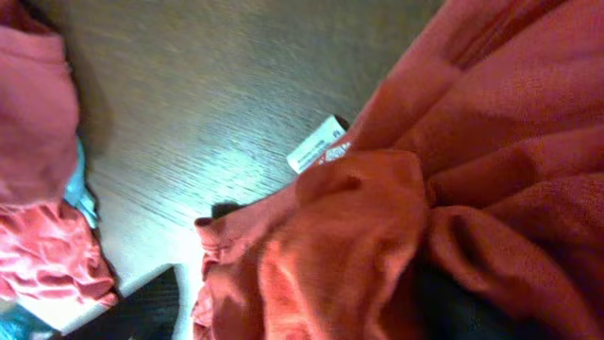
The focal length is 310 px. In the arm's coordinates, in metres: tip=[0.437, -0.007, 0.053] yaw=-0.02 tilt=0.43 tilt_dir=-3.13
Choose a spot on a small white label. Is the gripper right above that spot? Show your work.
Small white label: at (330, 131)
Where the gripper would land: (354, 191)
Offset right in the image: about -0.014 m
Offset up in the image: about 0.027 m
Image right, in the arm's axes = (cos(yaw), sin(yaw)) = (cos(-0.02), sin(-0.02)) = (1.000, -0.020)
Image up, in the arm's axes = (-sin(yaw), cos(yaw)) = (0.020, 1.000)
Move = offset right * image right + offset up * image up = -0.014 * (1.000, -0.020) + 0.027 * (0.020, 1.000) = (-0.013, 0.027) m
Target = tip + move = (0.437, -0.007) + (-0.013, 0.027) = (0.424, 0.020) m
Length of the move = sqrt((-0.013)^2 + 0.027^2) = 0.030 m
Lined up (within 0.02 m)? 0.030 >= 0.02, so no
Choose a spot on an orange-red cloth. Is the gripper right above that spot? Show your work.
Orange-red cloth: at (53, 265)
Where the gripper would land: (354, 191)
Offset right in the image: about -0.277 m
Offset up in the image: about -0.143 m
Image right, in the arm's axes = (cos(yaw), sin(yaw)) = (cos(-0.02), sin(-0.02)) = (1.000, -0.020)
Image up, in the arm's axes = (-sin(yaw), cos(yaw)) = (0.020, 1.000)
Move = offset right * image right + offset up * image up = -0.277 * (1.000, -0.020) + (-0.143) * (0.020, 1.000) = (-0.280, -0.137) m
Target = tip + move = (0.437, -0.007) + (-0.280, -0.137) = (0.157, -0.144) m
Length of the move = sqrt((-0.280)^2 + (-0.137)^2) = 0.312 m
Lined up (within 0.02 m)? 0.312 >= 0.02, so no
